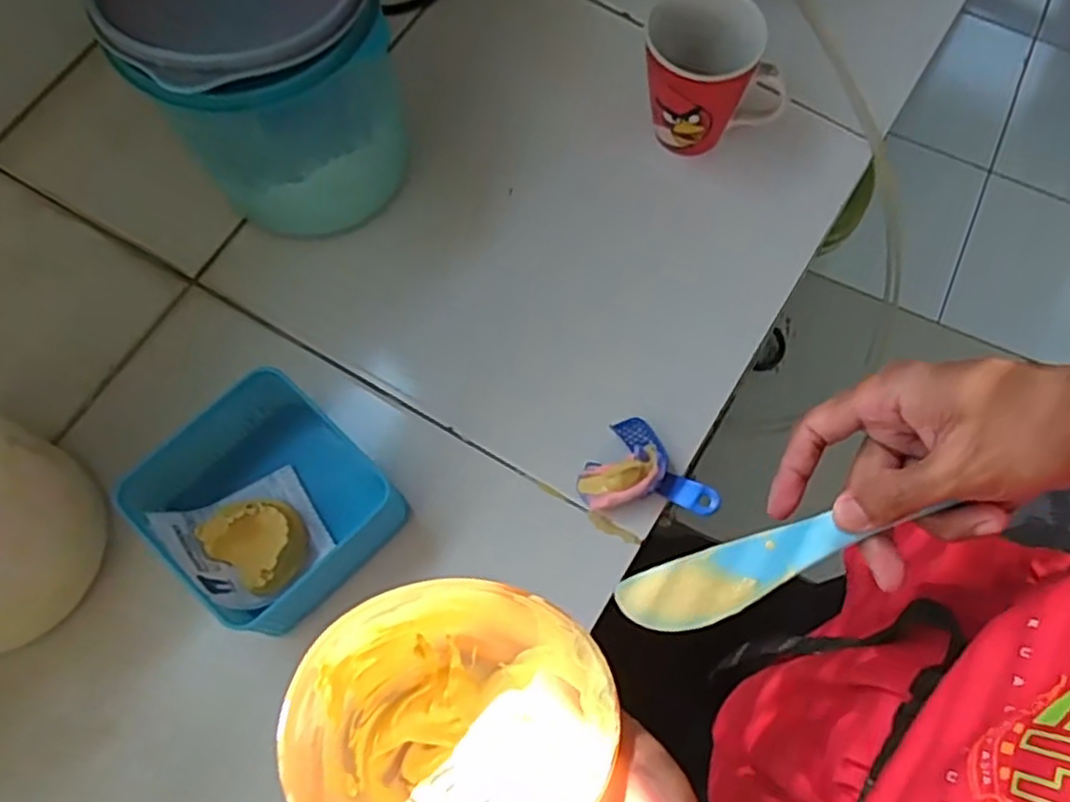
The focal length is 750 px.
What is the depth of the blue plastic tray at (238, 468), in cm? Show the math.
Edge pixels: (187, 424), (338, 588)
Actual size ≈ 14.9 cm
Size in the image = √((338 − 187)² + (588 − 424)²) = 223 px
Depth = focal length × actual size / size in the image = 750 × 14.9 / 223 = 50.1 cm
